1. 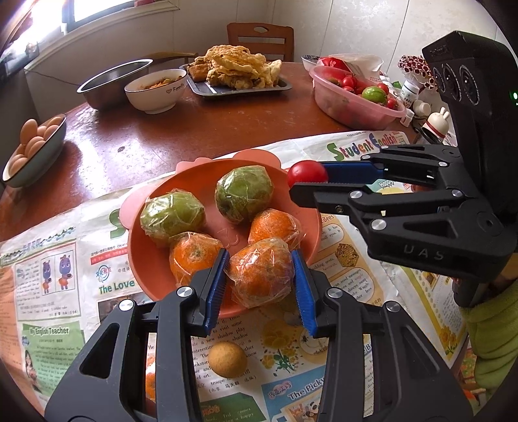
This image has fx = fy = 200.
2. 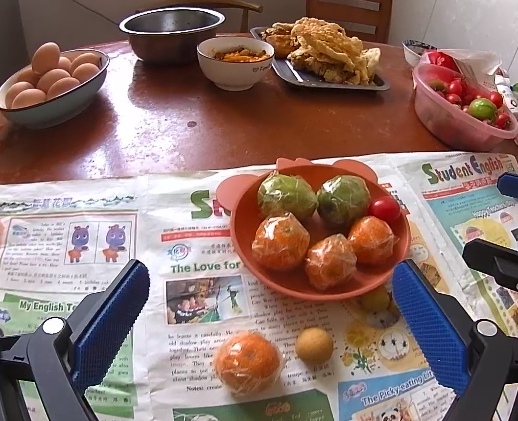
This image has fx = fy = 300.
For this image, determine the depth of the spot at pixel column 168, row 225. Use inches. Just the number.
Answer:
9.9
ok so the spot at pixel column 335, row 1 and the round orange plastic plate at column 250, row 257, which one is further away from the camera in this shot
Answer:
spot at pixel column 335, row 1
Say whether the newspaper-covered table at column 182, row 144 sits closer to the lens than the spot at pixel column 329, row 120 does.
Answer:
Yes
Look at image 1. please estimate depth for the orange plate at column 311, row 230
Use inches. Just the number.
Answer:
6.2
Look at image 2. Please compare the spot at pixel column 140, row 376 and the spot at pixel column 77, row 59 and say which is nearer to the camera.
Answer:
spot at pixel column 140, row 376
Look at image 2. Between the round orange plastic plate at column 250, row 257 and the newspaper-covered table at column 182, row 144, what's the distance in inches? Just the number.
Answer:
6.9
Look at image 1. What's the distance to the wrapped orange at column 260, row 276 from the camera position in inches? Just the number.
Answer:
3.9
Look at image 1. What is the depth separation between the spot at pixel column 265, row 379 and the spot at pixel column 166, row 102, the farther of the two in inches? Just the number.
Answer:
6.5
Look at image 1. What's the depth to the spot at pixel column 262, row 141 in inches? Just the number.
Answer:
10.2
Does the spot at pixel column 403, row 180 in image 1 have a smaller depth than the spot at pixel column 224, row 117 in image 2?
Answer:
Yes
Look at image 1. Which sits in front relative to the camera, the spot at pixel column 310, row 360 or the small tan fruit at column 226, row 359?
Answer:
small tan fruit at column 226, row 359
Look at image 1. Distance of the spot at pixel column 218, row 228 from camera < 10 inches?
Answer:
Yes
